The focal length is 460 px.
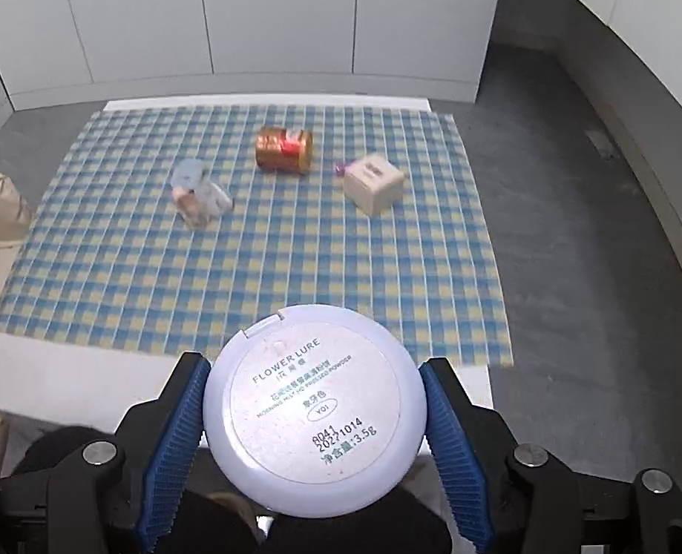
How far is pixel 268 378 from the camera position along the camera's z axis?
108 mm

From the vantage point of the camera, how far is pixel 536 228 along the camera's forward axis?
3.848ft

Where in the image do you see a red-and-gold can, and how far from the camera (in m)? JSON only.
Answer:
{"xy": [284, 149], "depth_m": 0.544}

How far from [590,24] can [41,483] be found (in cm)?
212.9

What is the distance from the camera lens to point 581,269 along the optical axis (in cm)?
110.3

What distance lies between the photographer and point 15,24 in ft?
3.704

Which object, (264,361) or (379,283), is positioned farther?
(379,283)

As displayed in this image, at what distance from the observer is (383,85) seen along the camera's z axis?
1.449 metres

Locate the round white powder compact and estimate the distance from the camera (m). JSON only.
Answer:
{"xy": [312, 411], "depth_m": 0.104}

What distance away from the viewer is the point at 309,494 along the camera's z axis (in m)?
0.095

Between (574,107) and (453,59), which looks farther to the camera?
(574,107)

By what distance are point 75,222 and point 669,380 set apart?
1286 mm

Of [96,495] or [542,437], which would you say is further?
[542,437]

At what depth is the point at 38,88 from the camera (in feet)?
4.476

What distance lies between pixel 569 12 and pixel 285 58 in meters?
1.361

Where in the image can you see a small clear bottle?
[201, 205]

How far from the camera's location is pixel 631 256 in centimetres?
113.8

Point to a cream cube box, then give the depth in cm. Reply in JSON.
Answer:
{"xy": [373, 182], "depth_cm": 52.0}

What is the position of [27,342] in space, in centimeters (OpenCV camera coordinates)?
(-34.6, 7.8, 42.2)

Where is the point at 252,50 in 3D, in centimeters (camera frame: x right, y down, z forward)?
(-27.6, -72.8, 133.0)
